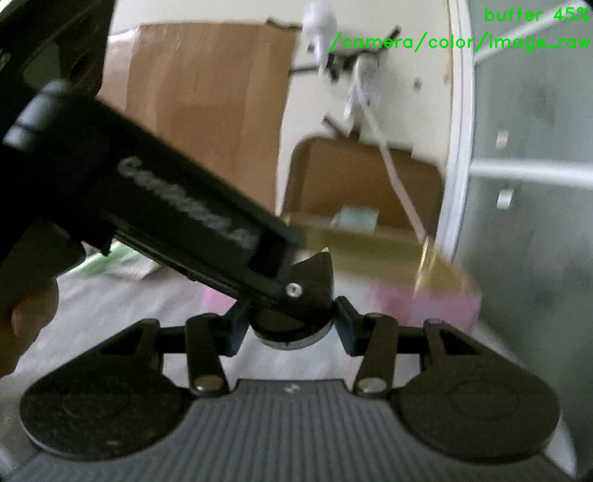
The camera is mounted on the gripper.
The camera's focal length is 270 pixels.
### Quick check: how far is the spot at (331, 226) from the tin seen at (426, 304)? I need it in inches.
~12.9 inches

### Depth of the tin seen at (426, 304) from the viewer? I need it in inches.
~8.9 inches

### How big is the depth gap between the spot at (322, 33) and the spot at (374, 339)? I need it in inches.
~14.7 inches

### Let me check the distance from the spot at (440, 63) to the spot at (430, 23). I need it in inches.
~5.0 inches

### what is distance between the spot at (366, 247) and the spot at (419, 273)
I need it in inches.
~4.7 inches

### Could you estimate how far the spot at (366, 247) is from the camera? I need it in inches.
~20.7 inches

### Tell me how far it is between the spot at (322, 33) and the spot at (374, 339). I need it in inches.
~23.3 inches

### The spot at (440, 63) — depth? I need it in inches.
~20.4 inches

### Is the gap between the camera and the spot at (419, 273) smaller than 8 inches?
No

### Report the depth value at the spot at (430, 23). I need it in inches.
~19.3 inches

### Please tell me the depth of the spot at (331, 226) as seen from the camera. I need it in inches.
~21.3 inches

